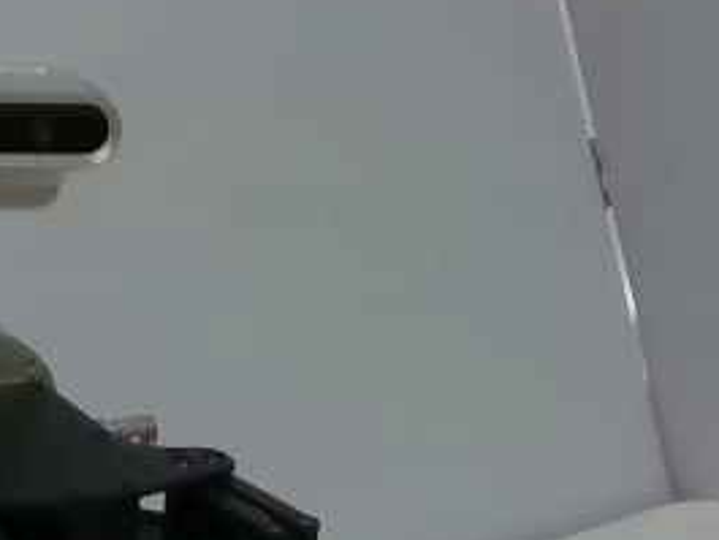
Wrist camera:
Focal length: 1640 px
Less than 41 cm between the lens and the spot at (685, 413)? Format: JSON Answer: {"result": false}
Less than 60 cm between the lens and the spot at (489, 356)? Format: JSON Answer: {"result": false}
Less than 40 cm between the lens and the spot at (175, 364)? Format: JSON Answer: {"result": false}
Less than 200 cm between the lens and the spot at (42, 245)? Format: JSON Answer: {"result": true}
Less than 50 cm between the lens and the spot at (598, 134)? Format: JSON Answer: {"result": false}
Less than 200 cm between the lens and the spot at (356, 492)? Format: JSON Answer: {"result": true}
